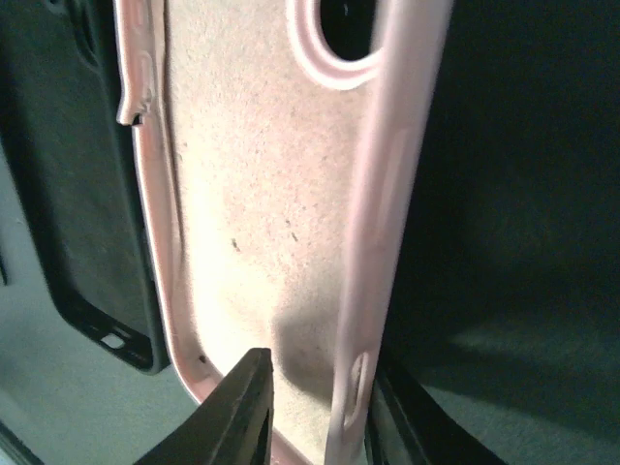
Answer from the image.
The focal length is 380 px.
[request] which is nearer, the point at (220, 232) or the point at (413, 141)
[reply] point at (413, 141)
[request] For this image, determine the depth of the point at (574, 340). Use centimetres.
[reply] 7.0
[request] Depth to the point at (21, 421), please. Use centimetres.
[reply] 38.6
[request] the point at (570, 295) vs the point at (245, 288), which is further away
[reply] point at (245, 288)
